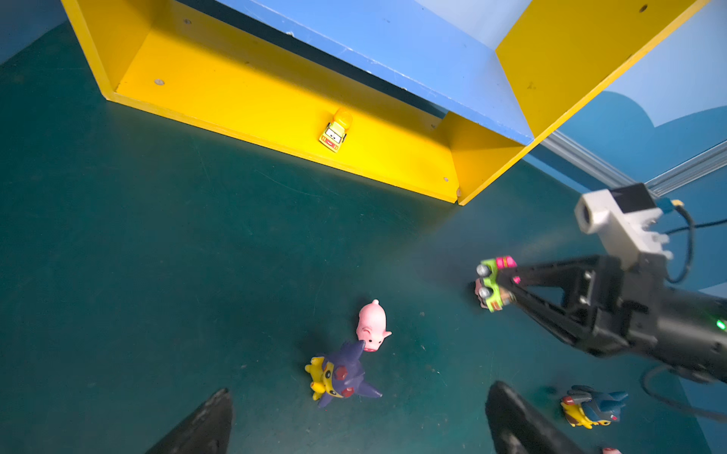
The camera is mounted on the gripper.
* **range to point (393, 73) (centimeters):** 25.2
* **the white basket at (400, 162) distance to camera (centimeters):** no white basket in this image
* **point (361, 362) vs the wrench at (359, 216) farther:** wrench not found
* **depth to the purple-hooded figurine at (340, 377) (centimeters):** 20.2
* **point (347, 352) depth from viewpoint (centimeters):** 21.2
